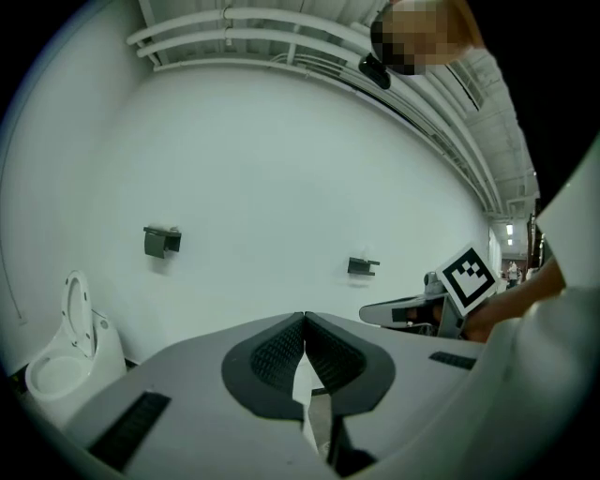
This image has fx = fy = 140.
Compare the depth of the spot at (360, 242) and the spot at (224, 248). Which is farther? The spot at (360, 242).
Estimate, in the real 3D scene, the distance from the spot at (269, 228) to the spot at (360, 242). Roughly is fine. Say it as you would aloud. Fifty-six centimetres.
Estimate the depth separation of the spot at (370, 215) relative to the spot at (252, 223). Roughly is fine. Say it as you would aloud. Nineteen centimetres.
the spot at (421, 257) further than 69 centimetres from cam Yes.
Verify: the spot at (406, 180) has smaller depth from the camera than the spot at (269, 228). No.
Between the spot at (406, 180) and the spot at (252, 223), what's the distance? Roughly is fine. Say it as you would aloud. One hundred twenty-five centimetres.
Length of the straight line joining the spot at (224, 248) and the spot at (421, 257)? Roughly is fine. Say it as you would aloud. One hundred forty-nine centimetres.
